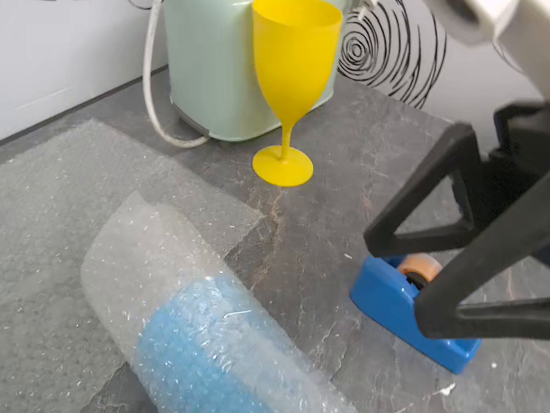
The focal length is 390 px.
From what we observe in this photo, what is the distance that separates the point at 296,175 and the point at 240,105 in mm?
97

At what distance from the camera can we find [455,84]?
615 mm

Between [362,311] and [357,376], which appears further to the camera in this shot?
[362,311]

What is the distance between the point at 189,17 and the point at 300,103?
5.36 inches

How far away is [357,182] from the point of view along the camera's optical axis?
19.13 inches

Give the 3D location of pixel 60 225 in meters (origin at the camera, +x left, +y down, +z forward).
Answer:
(0.201, 0.019, 0.393)

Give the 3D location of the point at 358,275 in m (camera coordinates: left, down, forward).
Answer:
(-0.086, 0.066, 0.384)

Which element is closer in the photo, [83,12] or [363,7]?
[363,7]

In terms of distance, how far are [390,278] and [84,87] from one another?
46.7cm

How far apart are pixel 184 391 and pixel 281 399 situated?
0.060 m

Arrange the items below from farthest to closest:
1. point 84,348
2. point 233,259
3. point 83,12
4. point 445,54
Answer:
point 445,54
point 83,12
point 233,259
point 84,348

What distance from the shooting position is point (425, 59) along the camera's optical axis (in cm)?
62.2

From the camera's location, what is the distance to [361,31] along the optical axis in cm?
66.1

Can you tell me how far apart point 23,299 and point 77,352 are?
6.9 centimetres

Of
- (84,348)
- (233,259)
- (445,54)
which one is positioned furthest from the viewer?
(445,54)

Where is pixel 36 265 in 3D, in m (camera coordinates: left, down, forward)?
(0.204, 0.050, 0.358)

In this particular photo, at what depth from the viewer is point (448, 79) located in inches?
24.28

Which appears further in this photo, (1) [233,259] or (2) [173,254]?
(1) [233,259]

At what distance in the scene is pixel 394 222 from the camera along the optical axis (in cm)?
20.5

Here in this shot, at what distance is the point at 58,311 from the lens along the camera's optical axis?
328 millimetres

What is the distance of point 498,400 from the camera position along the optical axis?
303mm

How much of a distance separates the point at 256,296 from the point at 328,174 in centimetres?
19.5

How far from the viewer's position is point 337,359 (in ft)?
1.045
